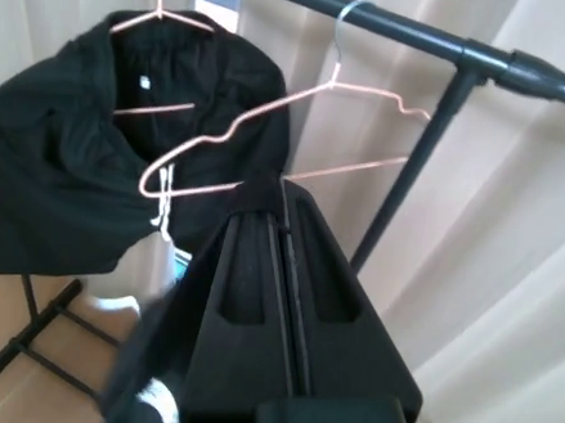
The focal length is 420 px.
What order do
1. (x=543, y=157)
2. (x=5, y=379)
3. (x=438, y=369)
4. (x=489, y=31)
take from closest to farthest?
1. (x=489, y=31)
2. (x=543, y=157)
3. (x=438, y=369)
4. (x=5, y=379)

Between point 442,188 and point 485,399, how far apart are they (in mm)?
518

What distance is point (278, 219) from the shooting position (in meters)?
0.11

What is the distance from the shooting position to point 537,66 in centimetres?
39.3

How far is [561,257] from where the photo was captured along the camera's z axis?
698 mm

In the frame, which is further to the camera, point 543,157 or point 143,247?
point 143,247

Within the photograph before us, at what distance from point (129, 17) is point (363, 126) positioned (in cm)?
43.0

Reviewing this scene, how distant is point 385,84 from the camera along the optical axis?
70.2cm

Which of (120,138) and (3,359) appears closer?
(120,138)

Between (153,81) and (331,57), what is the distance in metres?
0.27

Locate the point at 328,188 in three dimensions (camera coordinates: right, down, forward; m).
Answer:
(0.092, -0.046, 0.849)

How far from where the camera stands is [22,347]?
1203 millimetres

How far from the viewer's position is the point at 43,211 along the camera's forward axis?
592 mm

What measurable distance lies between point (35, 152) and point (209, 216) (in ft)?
1.06

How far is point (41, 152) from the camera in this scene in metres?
0.51

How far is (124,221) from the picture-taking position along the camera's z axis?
0.67m

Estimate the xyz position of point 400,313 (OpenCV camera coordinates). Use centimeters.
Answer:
(26.9, 23.2, 97.9)

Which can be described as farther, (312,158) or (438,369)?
(438,369)

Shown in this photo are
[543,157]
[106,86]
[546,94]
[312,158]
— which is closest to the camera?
[546,94]

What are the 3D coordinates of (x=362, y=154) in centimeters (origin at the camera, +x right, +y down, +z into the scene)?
(14.9, -10.6, 80.0)

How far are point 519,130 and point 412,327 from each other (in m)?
0.47

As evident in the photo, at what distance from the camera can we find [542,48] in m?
0.57

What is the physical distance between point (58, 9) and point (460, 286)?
3.290 ft
